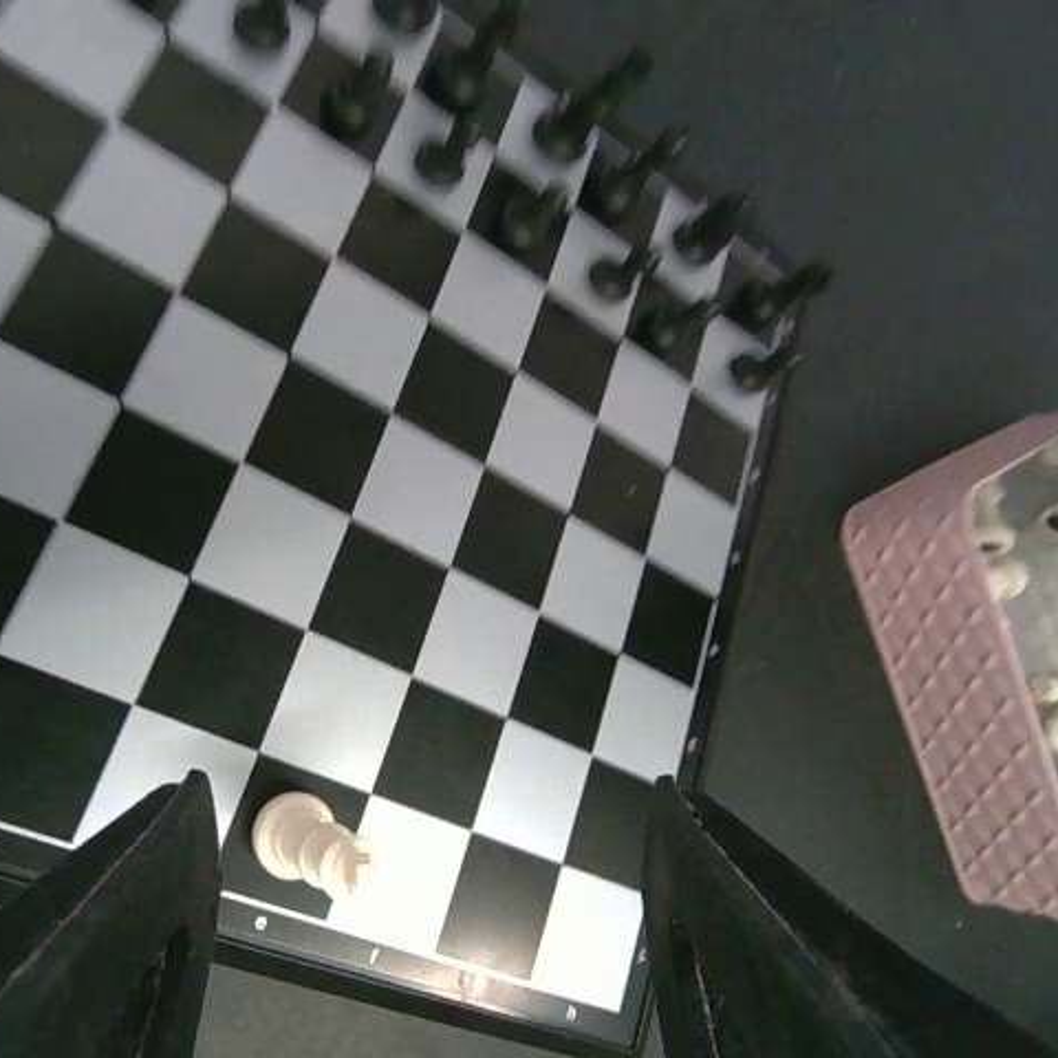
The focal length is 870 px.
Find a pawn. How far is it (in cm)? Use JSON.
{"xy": [353, 98], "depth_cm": 23.8}
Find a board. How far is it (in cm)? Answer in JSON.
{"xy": [168, 441], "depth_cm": 20.7}
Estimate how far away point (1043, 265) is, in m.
0.449
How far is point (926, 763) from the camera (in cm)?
34.1
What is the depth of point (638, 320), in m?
0.284
